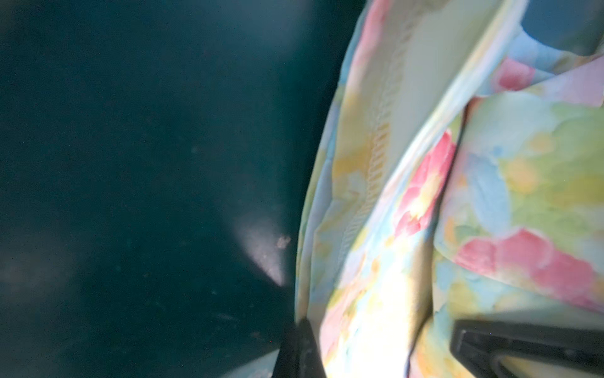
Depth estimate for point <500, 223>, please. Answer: 3 inches
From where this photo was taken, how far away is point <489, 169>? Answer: 3 inches
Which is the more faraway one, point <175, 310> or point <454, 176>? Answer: point <454, 176>
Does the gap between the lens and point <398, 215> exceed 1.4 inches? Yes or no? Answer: yes
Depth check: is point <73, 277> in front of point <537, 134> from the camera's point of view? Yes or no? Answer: yes
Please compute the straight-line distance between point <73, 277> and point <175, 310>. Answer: 1 inch
